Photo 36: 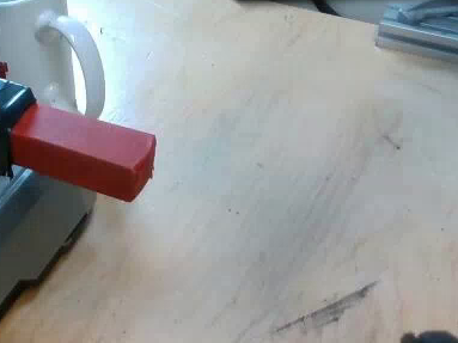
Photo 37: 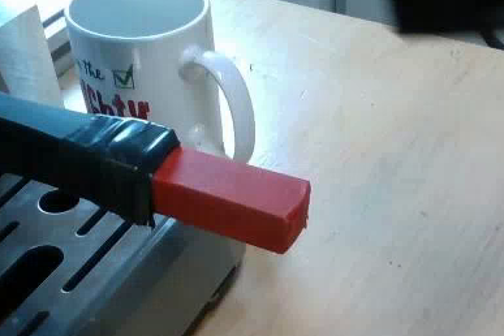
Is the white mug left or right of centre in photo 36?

Left

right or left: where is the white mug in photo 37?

Left

